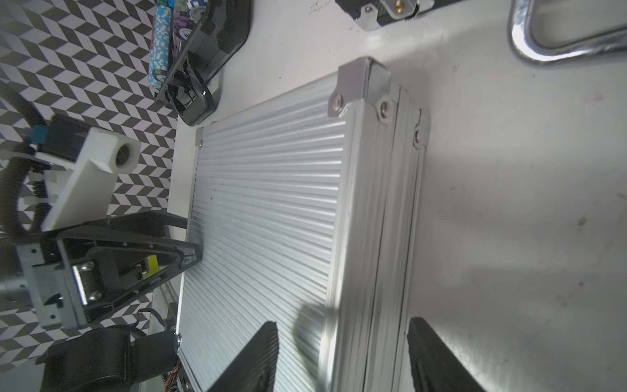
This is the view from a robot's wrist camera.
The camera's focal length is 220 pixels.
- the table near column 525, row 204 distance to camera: 9.7 cm.
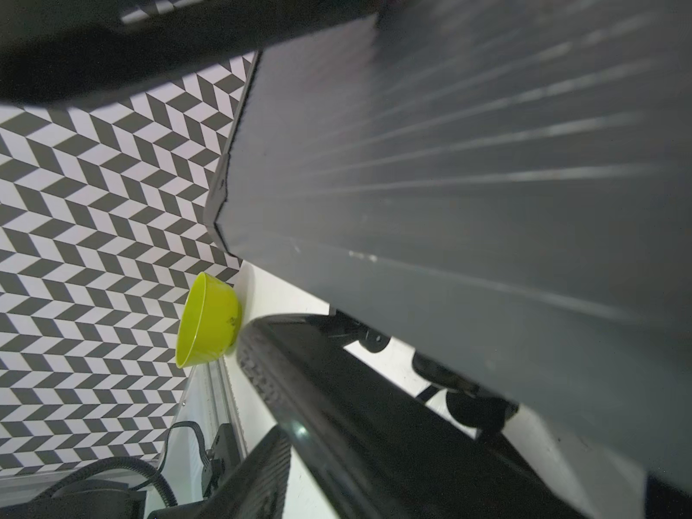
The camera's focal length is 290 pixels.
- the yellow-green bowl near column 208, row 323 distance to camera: 34.0 cm.
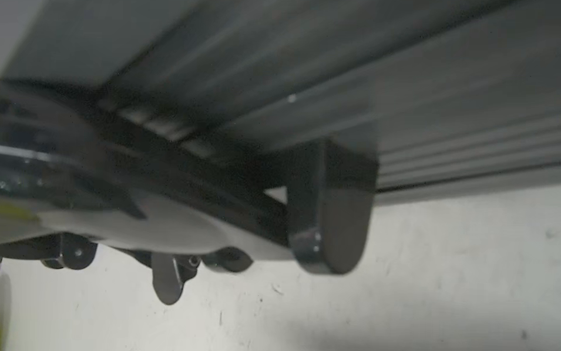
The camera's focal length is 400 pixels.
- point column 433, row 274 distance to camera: 9.9 cm.
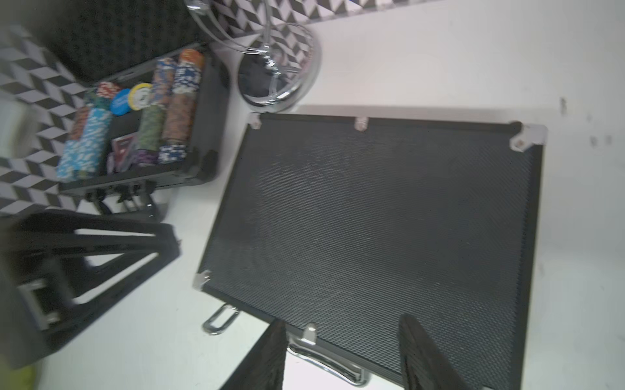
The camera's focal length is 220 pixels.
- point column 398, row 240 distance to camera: 19.7 cm.
